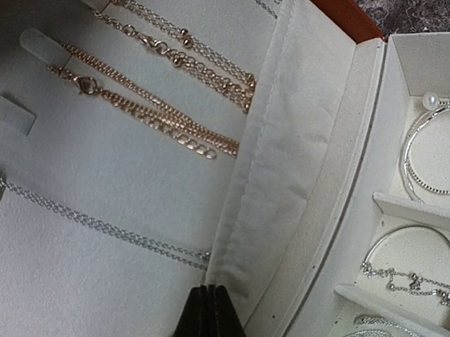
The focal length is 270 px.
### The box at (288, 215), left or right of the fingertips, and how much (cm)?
right 3.5

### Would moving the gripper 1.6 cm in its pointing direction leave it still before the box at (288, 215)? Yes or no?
yes

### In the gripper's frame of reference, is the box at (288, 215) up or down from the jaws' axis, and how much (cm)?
up 1.5

